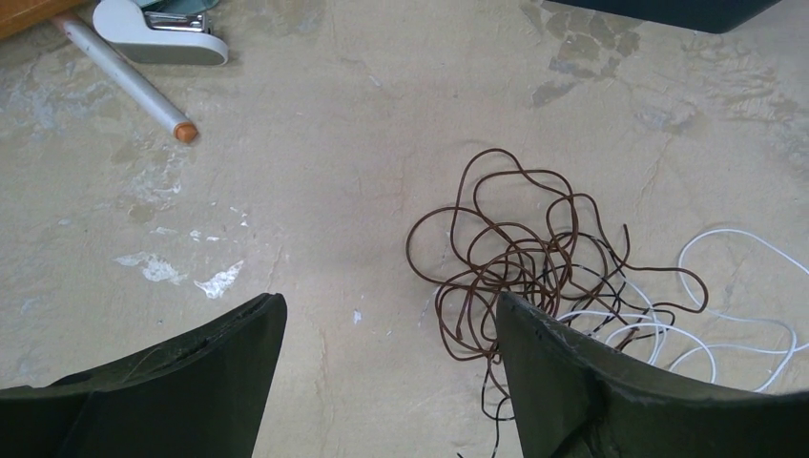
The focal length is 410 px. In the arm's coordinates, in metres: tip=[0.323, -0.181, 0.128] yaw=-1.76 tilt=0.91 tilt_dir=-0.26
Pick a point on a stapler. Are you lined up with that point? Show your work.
Stapler: at (155, 37)
Spot straight below the gripper: (378, 286)
Error right in the picture ≈ -0.127 m
Error up in the picture ≈ 0.138 m
Picture right, in the arm's axes = (cos(yaw), sin(yaw)) = (cos(-1.76), sin(-1.76)) = (-0.188, -0.982)
Picture up, in the arm's axes = (-sin(yaw), cos(yaw)) = (0.982, -0.188)
Move = error right × picture right + error up × picture up = -0.127 × (-0.188, -0.982) + 0.138 × (0.982, -0.188) = (0.159, 0.099) m
Goal = tip + move = (0.323, -0.181) + (0.159, 0.099) = (0.482, -0.082) m
Distance to move = √(0.159² + 0.099²) = 0.187 m
Lined up (within 0.02 m)? 0.187 ≥ 0.02, so no
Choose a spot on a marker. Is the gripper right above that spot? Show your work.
Marker: at (119, 71)
Spot straight below the gripper: (378, 286)
Error right in the picture ≈ -0.154 m
Error up in the picture ≈ 0.125 m
Picture right, in the arm's axes = (cos(yaw), sin(yaw)) = (cos(-1.76), sin(-1.76)) = (-0.188, -0.982)
Picture up, in the arm's axes = (-sin(yaw), cos(yaw)) = (0.982, -0.188)
Move = error right × picture right + error up × picture up = -0.154 × (-0.188, -0.982) + 0.125 × (0.982, -0.188) = (0.152, 0.128) m
Goal = tip + move = (0.323, -0.181) + (0.152, 0.128) = (0.475, -0.053) m
Distance to move = √(0.152² + 0.128²) = 0.199 m
Lined up (within 0.02 m)? 0.199 ≥ 0.02, so no
